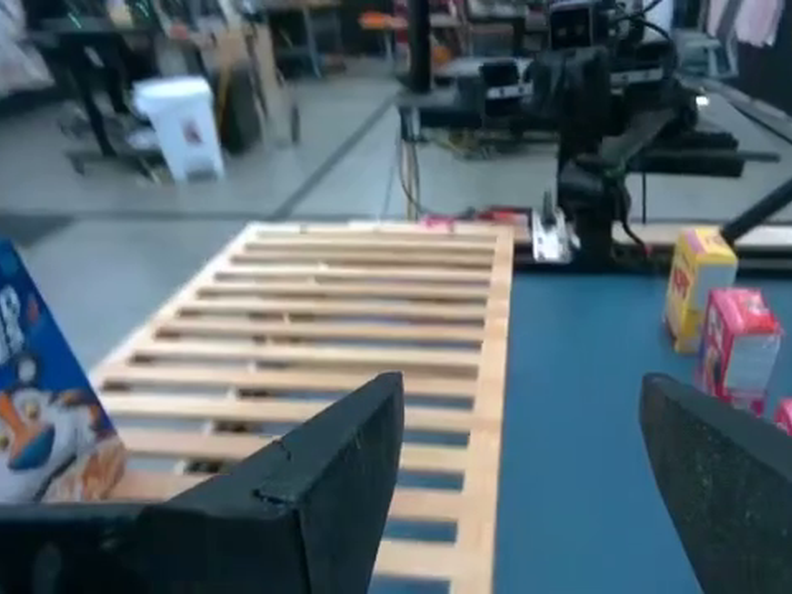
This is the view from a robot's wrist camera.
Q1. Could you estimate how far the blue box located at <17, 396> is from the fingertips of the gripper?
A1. 20.7 centimeters.

